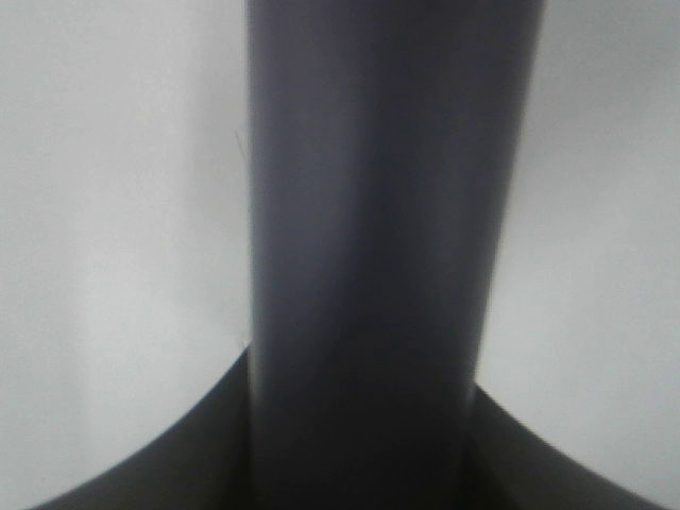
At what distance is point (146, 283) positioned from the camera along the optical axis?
17.4 centimetres

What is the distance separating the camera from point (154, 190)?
0.518 feet

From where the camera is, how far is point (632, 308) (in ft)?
0.58

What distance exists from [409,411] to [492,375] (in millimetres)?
121

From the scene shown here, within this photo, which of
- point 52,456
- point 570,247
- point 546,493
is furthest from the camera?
point 52,456

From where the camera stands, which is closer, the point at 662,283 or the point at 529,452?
the point at 529,452

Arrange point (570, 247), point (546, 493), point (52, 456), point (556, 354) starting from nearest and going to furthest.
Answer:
point (546, 493)
point (570, 247)
point (556, 354)
point (52, 456)

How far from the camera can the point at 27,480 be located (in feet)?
0.73

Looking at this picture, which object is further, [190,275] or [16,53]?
[190,275]

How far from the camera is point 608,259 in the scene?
0.549ft

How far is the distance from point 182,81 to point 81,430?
0.14m

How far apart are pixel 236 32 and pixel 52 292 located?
10.6cm

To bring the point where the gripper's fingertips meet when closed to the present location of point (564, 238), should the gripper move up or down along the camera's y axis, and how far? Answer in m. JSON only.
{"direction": "up", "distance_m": 0.031}

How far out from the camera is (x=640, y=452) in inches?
8.22

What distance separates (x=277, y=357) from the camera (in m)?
0.08

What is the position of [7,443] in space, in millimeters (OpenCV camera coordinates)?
(-131, 82, 212)

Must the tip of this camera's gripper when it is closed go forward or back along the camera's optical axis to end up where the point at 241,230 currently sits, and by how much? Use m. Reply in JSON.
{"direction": "forward", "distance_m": 0.043}

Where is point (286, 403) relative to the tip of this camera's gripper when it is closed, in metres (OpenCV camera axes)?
(-0.008, -0.006, -0.039)

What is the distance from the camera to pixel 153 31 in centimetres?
13.7

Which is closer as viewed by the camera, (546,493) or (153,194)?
(546,493)

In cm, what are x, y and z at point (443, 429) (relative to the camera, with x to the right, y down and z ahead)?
(1.5, 2.9, 8.0)

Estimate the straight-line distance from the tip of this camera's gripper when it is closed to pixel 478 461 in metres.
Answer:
0.05

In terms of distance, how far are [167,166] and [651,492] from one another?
0.23m

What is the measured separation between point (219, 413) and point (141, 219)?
9.5 centimetres

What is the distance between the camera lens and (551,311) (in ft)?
0.58

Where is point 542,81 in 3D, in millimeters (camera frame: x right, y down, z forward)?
(53, -41, 142)
